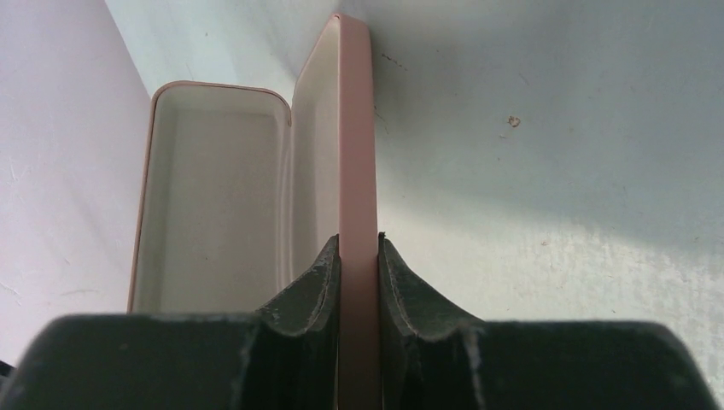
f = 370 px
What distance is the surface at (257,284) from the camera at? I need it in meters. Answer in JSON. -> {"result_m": 0.184}
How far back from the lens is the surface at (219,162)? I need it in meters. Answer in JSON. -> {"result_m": 0.194}
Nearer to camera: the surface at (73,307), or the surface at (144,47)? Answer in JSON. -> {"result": "surface at (144,47)"}
